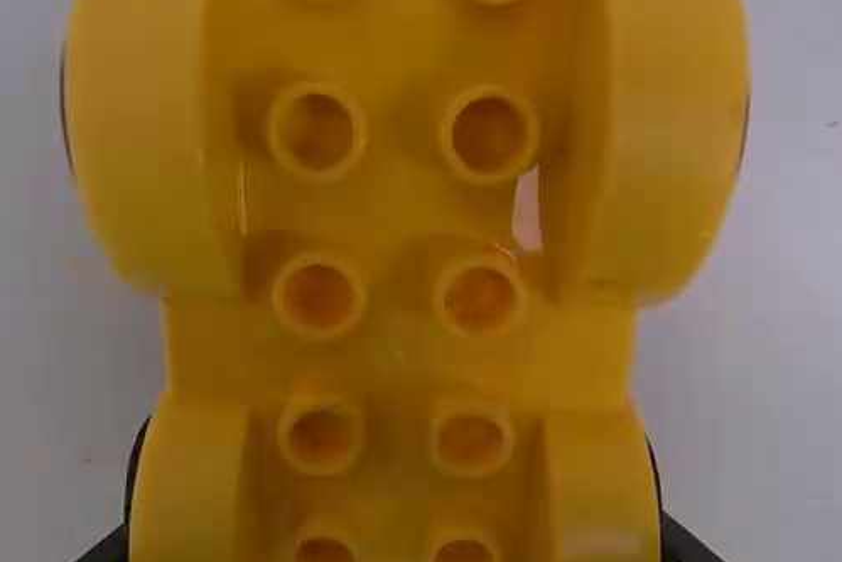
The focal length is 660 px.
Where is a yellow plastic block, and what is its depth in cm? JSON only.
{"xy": [395, 485], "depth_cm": 7.6}
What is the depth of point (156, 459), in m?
0.070
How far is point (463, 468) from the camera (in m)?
0.073
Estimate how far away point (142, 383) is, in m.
0.097
